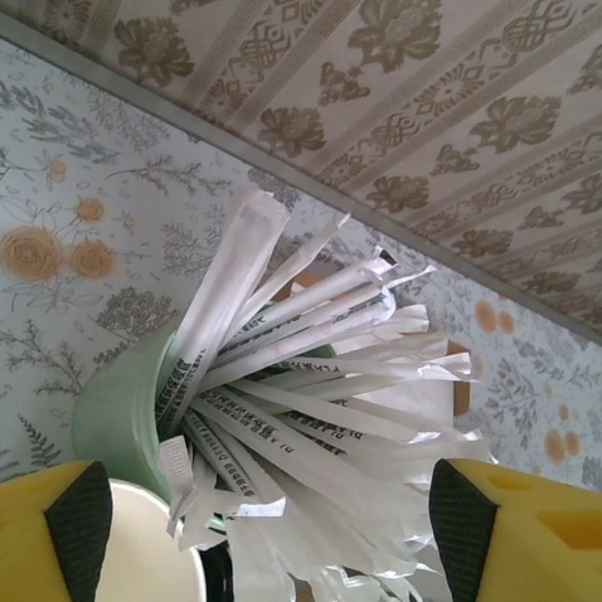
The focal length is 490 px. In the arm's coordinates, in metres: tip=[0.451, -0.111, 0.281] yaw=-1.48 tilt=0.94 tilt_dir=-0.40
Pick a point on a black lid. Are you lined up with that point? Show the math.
Black lid: at (217, 583)
Going straight down, the gripper lands at: (41, 480)
Offset right in the picture ≈ 0.108 m
Offset up in the picture ≈ -0.062 m
Picture right, in the arm's axes = (cos(yaw), sin(yaw)) = (cos(-1.48), sin(-1.48)) = (0.091, -0.996)
Picture up, in the arm's axes = (-sin(yaw), cos(yaw)) = (0.996, 0.091)
Move = offset right * picture right + offset up * picture up = 0.108 * (0.091, -0.996) + (-0.062) * (0.996, 0.091) = (-0.052, -0.113) m
Goal = tip + move = (0.451, -0.111) + (-0.052, -0.113) = (0.399, -0.224) m
Distance to move = sqrt((-0.052)^2 + (-0.113)^2) = 0.124 m
Lined up (within 0.02 m)? 0.124 >= 0.02, so no
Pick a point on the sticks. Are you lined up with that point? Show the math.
Sticks: at (307, 378)
Going straight down, the gripper lands at: (41, 480)
Offset right in the picture ≈ 0.096 m
Offset up in the picture ≈ 0.049 m
Picture right, in the arm's axes = (cos(yaw), sin(yaw)) = (cos(-1.48), sin(-1.48)) = (0.091, -0.996)
Picture up, in the arm's axes = (-sin(yaw), cos(yaw)) = (0.996, 0.091)
Move = offset right * picture right + offset up * picture up = 0.096 * (0.091, -0.996) + 0.049 * (0.996, 0.091) = (0.058, -0.091) m
Goal = tip + move = (0.451, -0.111) + (0.058, -0.091) = (0.509, -0.202) m
Distance to move = sqrt(0.058^2 + (-0.091)^2) = 0.108 m
Lined up (within 0.02 m)? 0.108 >= 0.02, so no
